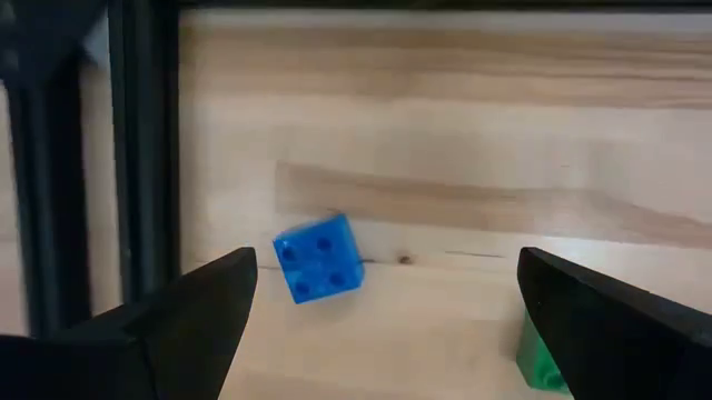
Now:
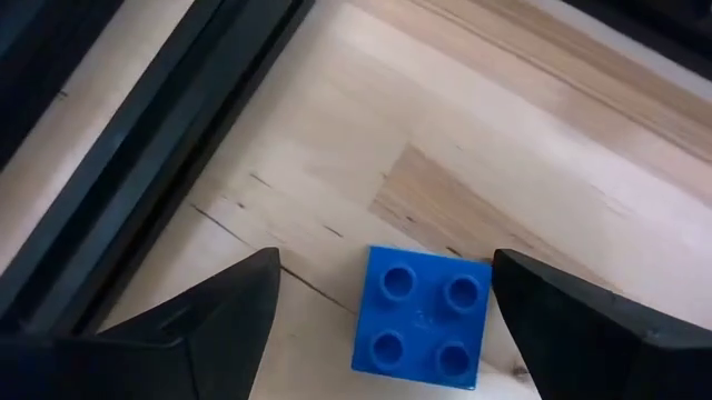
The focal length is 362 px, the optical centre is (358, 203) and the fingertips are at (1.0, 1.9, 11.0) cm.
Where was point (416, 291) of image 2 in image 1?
[301, 254]
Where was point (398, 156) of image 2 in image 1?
[274, 172]
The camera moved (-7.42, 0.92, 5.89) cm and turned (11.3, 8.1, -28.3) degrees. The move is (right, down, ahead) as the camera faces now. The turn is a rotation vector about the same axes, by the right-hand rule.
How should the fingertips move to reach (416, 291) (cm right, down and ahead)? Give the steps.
In image 1: (301, 254)
Lens distortion: small
Corrected for the turn = (301, 254) rotated by (-11.3, -8.1, 28.3) degrees = (208, 281)
Parallax in x = 208 − 416 = -208 px
Pixels from centre = 208 − 358 = -150 px
Depth = (focal length × move right − pixels from centre × move ahead) ÷ parallax = (362 × (-7.42) − (-150) × 5.89) ÷ (-208) = (-2686.04 − (-883.5)) ÷ (-208) = -1802.54 ÷ (-208) = 8.7 cm
Right of the camera = (x − centre x) × depth ÷ focal length = (416 − 358) × 8.7 ÷ 362 = 1.4 cm
Down from the camera = (y − centre y) × depth ÷ focal length = (291 − 203) × 8.7 ÷ 362 = 2.1 cm
Offset = (right, down, depth) − fingertips = (1.4, 2.1, 8.7) − (1.0, 1.9, 11.0) = (0.4, 0.2, -2.3) cm
Between the fingers? yes
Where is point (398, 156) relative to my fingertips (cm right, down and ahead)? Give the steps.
In image 1: (274, 172)
Lens distortion: small
Corrected for the turn = (274, 172) rotated by (-11.3, -8.1, 28.3) degrees = (229, 191)
Parallax in x = 229 − 398 = -169 px
Pixels from centre = 229 − 358 = -129 px
Depth = (focal length × move right − pixels from centre × move ahead) ÷ parallax = (362 × (-7.42) − (-129) × 5.89) ÷ (-169) = (-2686.04 − (-759.81)) ÷ (-169) = -1926.23 ÷ (-169) = 11.4 cm
Right of the camera = (x − centre x) × depth ÷ focal length = (398 − 358) × 11.4 ÷ 362 = 1.3 cm
Down from the camera = (y − centre y) × depth ÷ focal length = (156 − 203) × 11.4 ÷ 362 = -1.5 cm
Offset = (right, down, depth) − fingertips = (1.3, -1.5, 11.4) − (1.0, 1.9, 11.0) = (0.3, -3.4, 0.4) cm
Between the fingers? no
